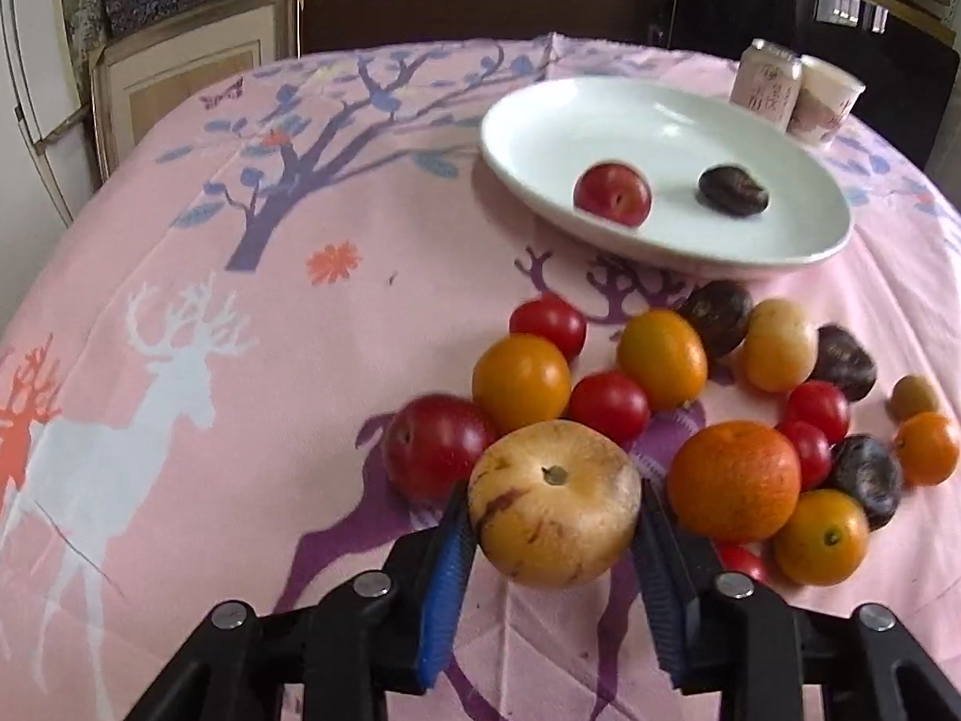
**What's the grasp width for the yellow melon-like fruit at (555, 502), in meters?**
0.037 meters

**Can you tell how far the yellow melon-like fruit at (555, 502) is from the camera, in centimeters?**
9.7 centimeters

